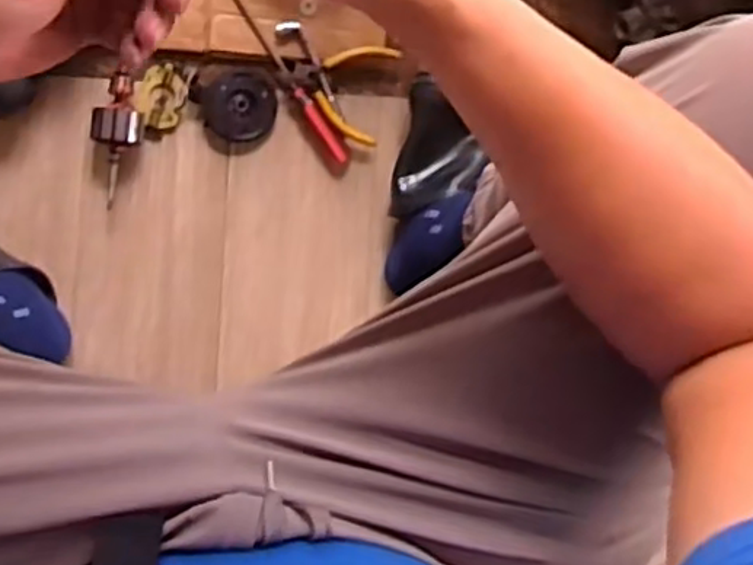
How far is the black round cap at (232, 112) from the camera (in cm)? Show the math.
Endpoints: (195, 99), (278, 99)
Actual size ≈ 8.0 cm
Size in the image = 278 - 195 = 83 px
Focal length ≈ 880 px
Depth = focal length × actual size / size in the image = 880 × 8.0 / 83 = 84.8 cm
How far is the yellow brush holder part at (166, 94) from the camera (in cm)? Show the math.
Endpoints: (162, 60), (162, 136)
Actual size ≈ 7.3 cm
Size in the image = 136 - 60 = 76 px
Depth = focal length × actual size / size in the image = 880 × 7.3 / 76 = 84.5 cm
